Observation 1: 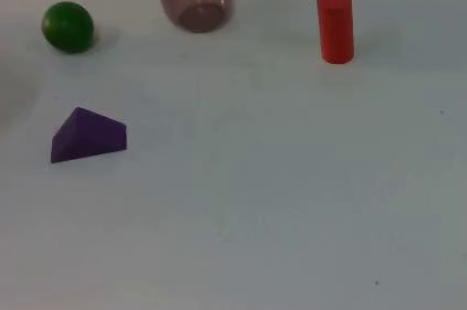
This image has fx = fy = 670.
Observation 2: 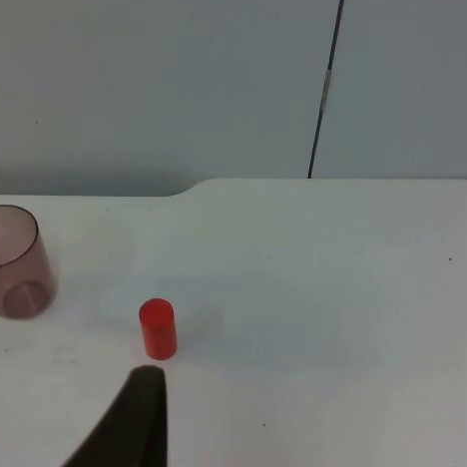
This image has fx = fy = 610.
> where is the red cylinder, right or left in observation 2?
left
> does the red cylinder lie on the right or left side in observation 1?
right
